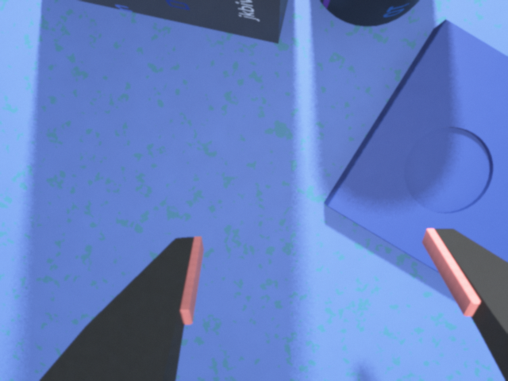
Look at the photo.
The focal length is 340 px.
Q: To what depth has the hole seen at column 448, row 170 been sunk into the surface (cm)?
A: 0.3 cm
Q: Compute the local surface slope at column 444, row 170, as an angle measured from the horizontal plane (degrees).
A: 0°
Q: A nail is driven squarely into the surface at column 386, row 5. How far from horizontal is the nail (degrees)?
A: 0°
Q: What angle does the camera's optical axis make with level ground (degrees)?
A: 83°
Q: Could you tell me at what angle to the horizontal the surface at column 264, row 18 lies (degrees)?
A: 90°
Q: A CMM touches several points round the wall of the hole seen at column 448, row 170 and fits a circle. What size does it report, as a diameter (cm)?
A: 4.7 cm
